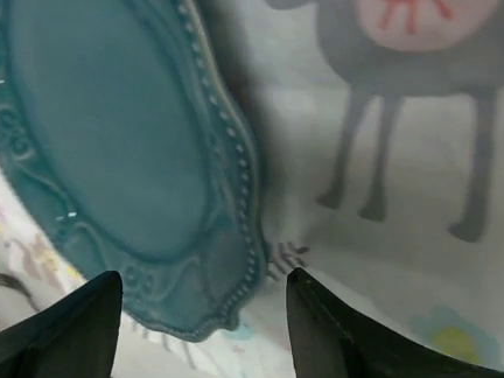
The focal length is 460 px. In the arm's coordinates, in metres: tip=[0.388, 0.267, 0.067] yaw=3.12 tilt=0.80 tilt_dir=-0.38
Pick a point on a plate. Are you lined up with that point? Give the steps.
Plate: pixel (114, 130)
Where the gripper would land if it went straight down: (232, 257)
Offset right in the image ~ -0.072 m
Offset up in the image ~ 0.021 m
Image right, in the arm's axes = (cos(yaw), sin(yaw)) = (cos(3.12), sin(3.12)) = (-1.000, 0.022)
Image up, in the arm's axes = (-sin(yaw), cos(yaw)) = (-0.022, -1.000)
Move = offset right * image right + offset up * image up = -0.072 * (-1.000, 0.022) + 0.021 * (-0.022, -1.000) = (0.072, -0.023) m
Goal = tip + move = (0.388, 0.267) + (0.072, -0.023) = (0.460, 0.244) m
Distance to move = sqrt(0.072**2 + (-0.023)**2) = 0.076 m
Lined up (within 0.02 m)? 0.076 >= 0.02, so no
